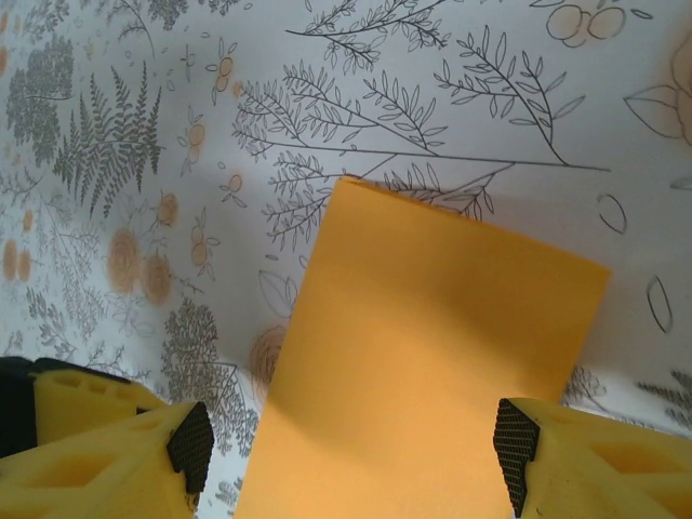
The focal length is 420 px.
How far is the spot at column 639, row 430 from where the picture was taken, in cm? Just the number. 7.2
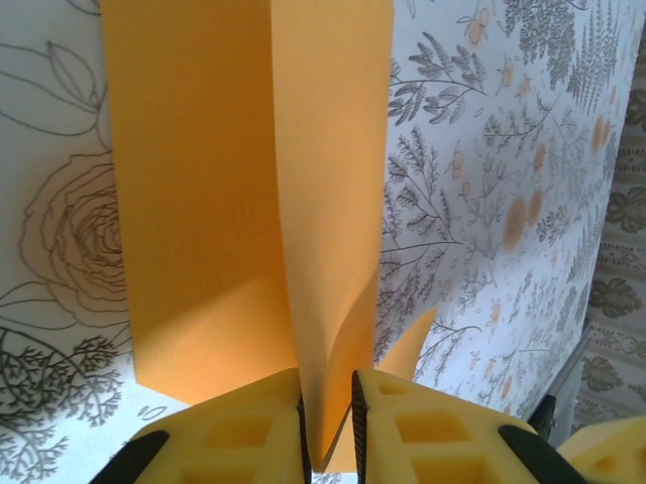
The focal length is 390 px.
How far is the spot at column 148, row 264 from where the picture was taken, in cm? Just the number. 9.6
